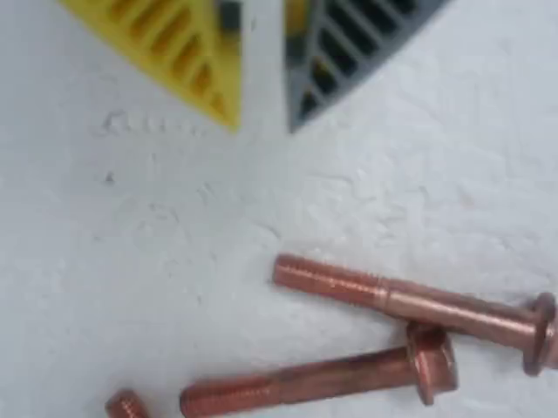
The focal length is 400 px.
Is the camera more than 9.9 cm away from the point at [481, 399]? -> yes
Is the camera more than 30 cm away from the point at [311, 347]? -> no
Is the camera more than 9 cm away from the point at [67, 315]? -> yes
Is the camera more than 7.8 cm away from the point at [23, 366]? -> yes
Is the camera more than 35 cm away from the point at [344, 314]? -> no
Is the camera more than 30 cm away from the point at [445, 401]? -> no
